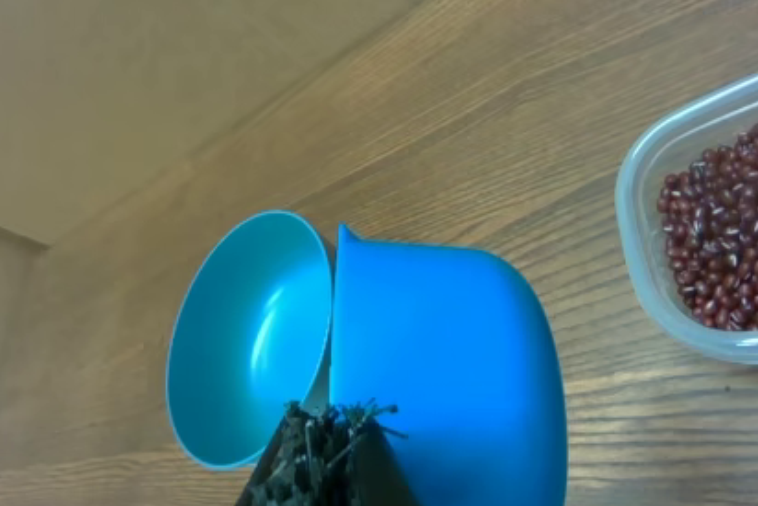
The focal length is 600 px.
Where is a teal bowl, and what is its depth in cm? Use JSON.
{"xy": [249, 345], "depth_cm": 46.0}
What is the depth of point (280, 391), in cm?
43.5
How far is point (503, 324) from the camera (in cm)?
11.3
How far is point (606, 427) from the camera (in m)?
0.308
